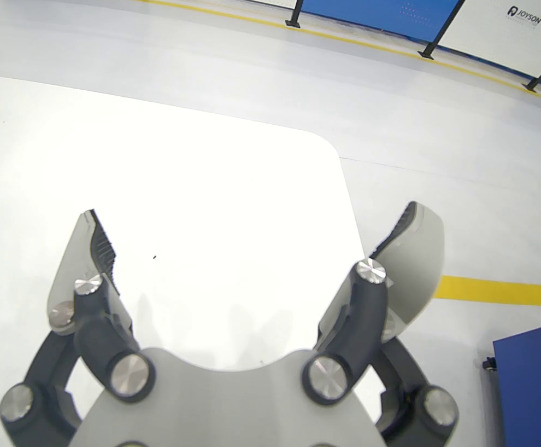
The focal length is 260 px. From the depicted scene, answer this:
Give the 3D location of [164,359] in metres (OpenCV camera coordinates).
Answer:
(-0.025, 0.032, 0.063)

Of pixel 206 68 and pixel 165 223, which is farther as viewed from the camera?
pixel 206 68

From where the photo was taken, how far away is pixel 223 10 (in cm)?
210.4

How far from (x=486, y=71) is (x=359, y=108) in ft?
7.587

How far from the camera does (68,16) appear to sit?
1526 mm

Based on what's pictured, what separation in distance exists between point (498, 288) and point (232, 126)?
1.319 m

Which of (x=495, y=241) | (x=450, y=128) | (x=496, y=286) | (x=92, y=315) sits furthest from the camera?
(x=450, y=128)

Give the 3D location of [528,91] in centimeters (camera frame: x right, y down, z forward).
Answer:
(288.1, -144.1, 278.5)

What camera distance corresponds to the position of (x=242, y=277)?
0.268 metres

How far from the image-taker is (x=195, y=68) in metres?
1.515

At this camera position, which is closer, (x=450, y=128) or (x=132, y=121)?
(x=132, y=121)

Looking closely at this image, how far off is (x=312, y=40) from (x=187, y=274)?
8.245ft

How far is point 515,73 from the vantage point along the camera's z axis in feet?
9.729

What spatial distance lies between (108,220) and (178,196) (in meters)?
0.079

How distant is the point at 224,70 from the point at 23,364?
177.2cm

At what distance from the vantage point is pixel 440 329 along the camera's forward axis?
3.181 feet

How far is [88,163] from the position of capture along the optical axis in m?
0.291

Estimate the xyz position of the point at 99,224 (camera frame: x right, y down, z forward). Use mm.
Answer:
(-70, 0, 100)

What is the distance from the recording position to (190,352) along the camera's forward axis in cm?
22.1

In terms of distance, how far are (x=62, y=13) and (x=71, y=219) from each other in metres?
2.386

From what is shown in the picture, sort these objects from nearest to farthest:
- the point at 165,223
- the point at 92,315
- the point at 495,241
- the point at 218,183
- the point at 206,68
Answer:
the point at 92,315 → the point at 165,223 → the point at 218,183 → the point at 495,241 → the point at 206,68

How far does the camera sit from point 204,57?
1.596m

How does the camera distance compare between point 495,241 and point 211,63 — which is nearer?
point 495,241
